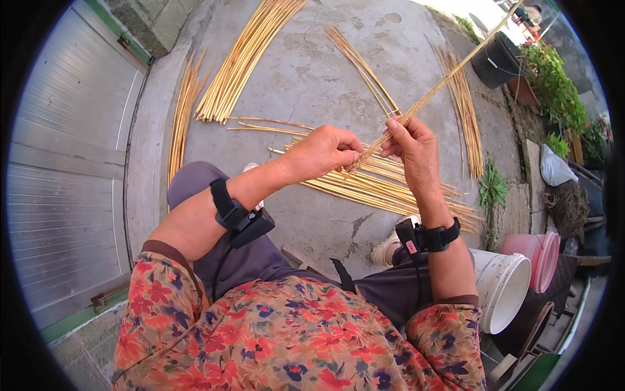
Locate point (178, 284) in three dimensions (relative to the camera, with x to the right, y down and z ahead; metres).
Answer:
(-0.155, 0.104, 0.174)

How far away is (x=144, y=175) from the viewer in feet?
1.991

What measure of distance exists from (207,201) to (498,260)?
33.81 inches

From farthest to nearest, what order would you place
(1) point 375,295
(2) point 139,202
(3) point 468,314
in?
(2) point 139,202, (1) point 375,295, (3) point 468,314

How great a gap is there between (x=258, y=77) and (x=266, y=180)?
68.4 centimetres

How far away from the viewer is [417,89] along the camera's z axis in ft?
2.506

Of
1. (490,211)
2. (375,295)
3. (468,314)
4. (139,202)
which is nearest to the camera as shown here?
(468,314)

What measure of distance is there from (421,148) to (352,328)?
25.0 cm

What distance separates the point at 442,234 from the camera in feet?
0.778

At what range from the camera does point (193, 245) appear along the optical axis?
218mm

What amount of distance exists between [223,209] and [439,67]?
49.49 inches

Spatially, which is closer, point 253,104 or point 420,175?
point 420,175

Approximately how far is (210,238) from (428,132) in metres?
0.325

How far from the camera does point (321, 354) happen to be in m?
0.161

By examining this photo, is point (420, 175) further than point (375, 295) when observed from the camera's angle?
No

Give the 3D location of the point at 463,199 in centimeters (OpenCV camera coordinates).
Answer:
(71.0, 2.6, 75.1)

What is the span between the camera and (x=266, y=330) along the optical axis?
17.5cm

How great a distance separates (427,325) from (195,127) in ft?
3.056

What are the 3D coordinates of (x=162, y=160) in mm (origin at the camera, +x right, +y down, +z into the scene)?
(-598, -133, 621)

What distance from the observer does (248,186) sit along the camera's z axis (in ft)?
0.760

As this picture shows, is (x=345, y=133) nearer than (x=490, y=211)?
Yes

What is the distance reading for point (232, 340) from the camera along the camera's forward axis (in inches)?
5.98

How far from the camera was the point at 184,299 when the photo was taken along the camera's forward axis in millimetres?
170
